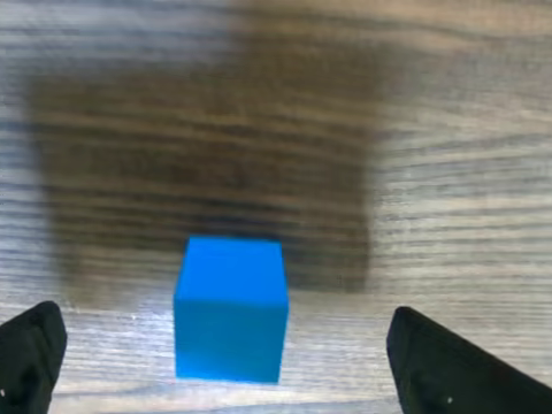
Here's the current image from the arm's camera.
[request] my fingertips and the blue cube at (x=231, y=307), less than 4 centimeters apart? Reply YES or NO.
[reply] YES.
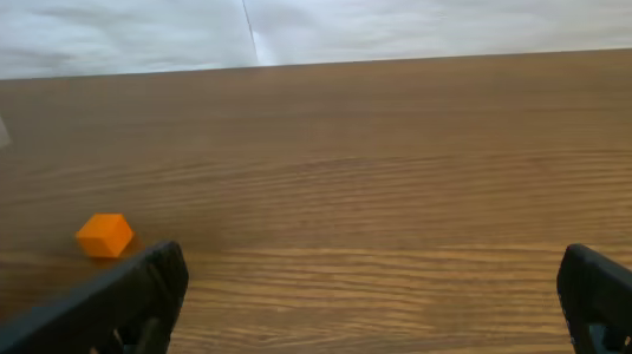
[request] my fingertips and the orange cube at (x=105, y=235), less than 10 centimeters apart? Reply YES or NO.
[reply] NO.
